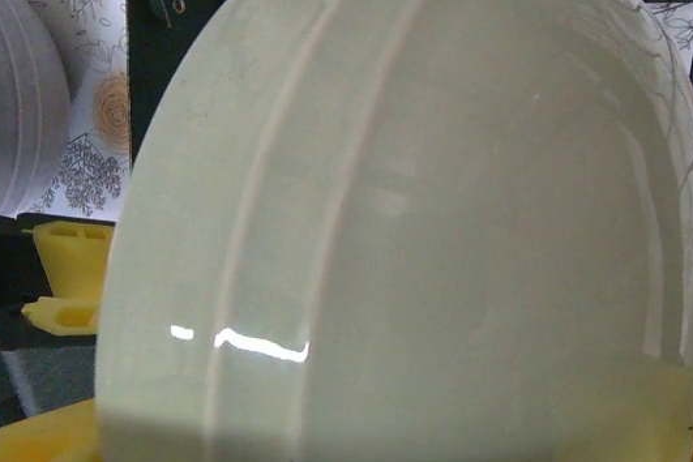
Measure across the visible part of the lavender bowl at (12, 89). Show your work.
True span ~ 10.0 cm
Opposite edges: (29, 5), (29, 204)
Span in pixels = 204 - 5 = 199 px
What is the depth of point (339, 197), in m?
0.054
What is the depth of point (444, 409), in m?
0.054
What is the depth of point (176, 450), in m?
0.056
